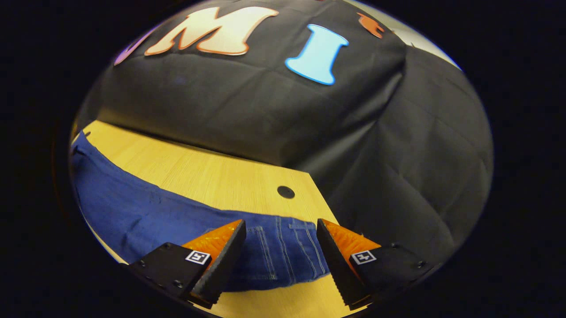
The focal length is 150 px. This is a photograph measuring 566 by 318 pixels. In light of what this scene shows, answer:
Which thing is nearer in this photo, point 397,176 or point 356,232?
point 397,176

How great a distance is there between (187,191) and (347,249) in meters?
0.31

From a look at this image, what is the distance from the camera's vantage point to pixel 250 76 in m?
0.30

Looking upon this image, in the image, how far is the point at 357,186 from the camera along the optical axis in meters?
0.68

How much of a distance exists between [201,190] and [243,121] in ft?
0.81

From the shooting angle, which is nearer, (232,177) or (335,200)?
(232,177)

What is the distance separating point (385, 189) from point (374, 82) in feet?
1.85

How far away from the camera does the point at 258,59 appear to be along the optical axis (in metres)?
0.28

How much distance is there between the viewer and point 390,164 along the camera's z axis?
1.775 feet

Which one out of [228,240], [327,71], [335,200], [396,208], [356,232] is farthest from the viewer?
[335,200]

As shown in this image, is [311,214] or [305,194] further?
[305,194]

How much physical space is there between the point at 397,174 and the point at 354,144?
27.8 cm

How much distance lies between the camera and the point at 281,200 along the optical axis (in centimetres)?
36.9

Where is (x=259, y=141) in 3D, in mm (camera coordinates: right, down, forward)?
(-78, -76, 451)

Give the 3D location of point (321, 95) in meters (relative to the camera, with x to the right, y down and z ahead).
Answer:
(0.123, -0.245, 0.398)

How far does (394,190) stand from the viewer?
51.0cm

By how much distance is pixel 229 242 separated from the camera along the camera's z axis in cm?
9.1

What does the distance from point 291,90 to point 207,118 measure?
0.859 feet

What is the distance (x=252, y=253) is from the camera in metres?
0.18

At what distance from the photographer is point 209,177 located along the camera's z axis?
0.33m

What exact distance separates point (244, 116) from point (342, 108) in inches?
13.54

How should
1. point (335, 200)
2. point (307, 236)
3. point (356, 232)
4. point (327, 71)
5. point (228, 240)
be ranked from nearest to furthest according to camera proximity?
point (228, 240) → point (307, 236) → point (327, 71) → point (356, 232) → point (335, 200)

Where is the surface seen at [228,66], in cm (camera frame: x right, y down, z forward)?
(-14.5, -28.6, 26.7)
